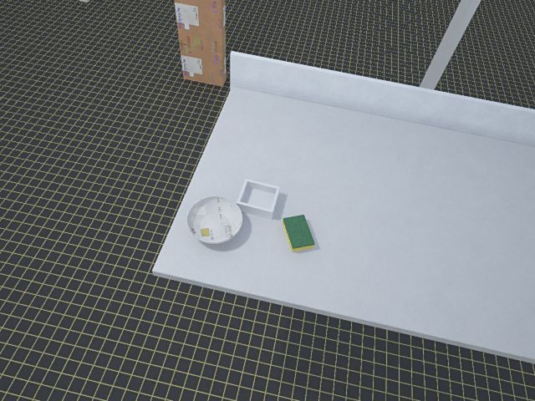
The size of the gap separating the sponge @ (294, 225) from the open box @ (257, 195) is 3.2 cm.
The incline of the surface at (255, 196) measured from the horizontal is 0°.
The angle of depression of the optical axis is 53°.
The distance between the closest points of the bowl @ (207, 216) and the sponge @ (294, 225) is 11.3 cm.
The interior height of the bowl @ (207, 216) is 3.4 cm.
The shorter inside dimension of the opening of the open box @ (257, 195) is 7.7 cm.
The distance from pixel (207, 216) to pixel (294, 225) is 24.2 cm.
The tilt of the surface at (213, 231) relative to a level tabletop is 0°.
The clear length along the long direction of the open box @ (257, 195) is 8.8 cm.
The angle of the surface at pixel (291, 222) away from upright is 90°.
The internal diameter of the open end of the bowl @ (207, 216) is 14.6 cm.
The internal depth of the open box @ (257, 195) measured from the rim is 2.8 cm.
